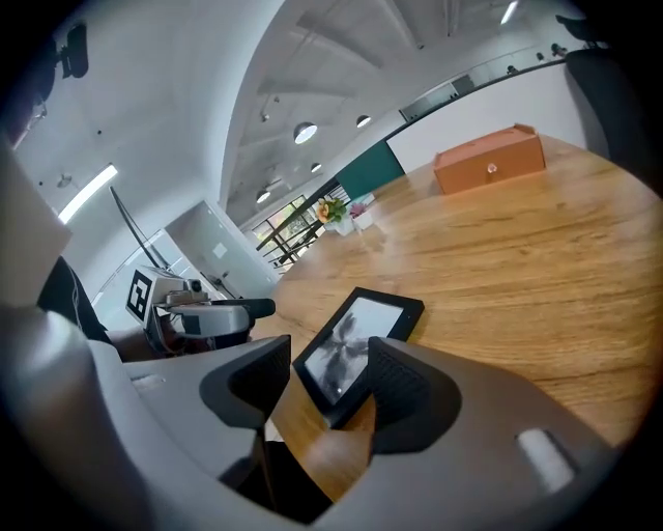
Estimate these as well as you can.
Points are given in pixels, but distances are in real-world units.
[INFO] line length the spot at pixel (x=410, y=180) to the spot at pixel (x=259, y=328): 76.6 cm.
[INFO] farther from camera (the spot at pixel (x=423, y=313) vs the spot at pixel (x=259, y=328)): The spot at pixel (x=259, y=328).
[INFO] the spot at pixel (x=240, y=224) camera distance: 502.2 cm.
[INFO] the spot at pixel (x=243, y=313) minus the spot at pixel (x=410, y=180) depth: -41.9 cm.
